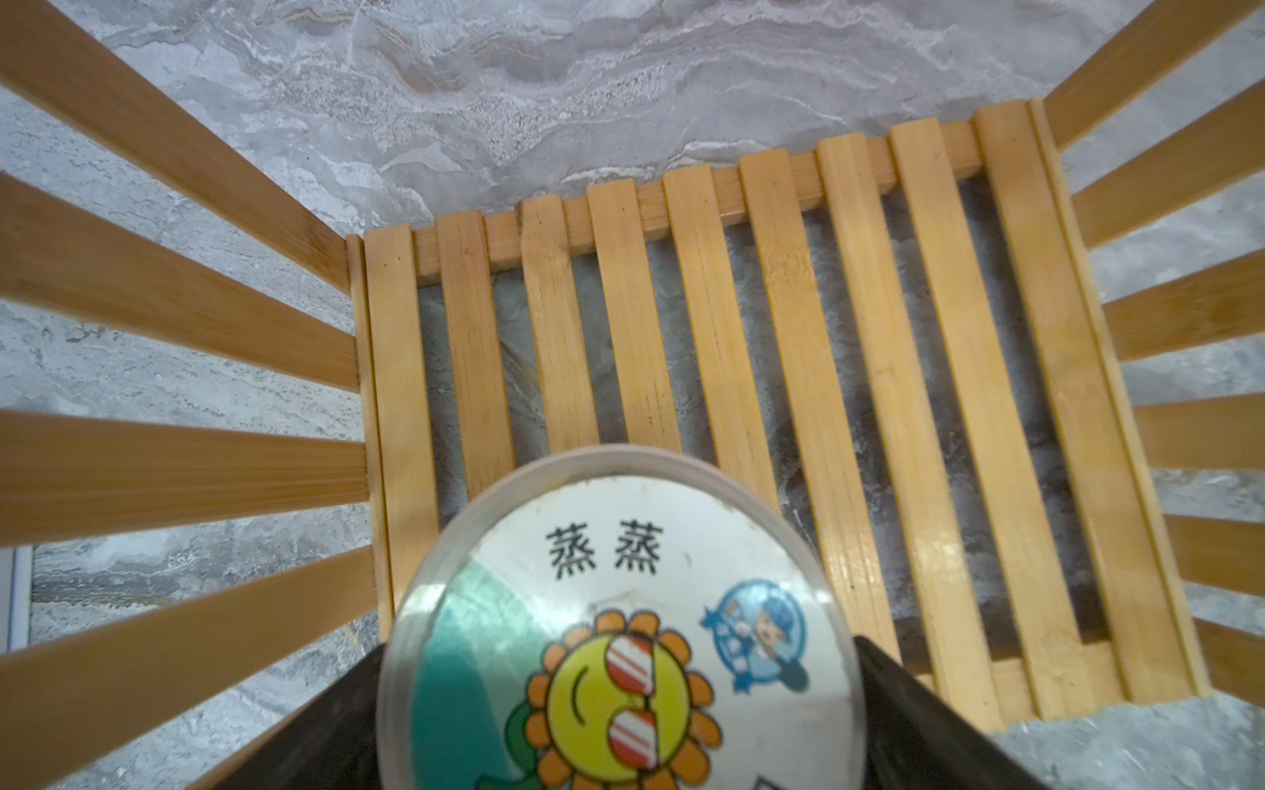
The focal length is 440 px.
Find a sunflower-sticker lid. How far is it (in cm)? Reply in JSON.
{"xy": [621, 643], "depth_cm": 7.0}
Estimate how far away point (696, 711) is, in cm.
6.9
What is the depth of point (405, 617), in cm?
7.3
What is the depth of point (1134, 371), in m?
0.18
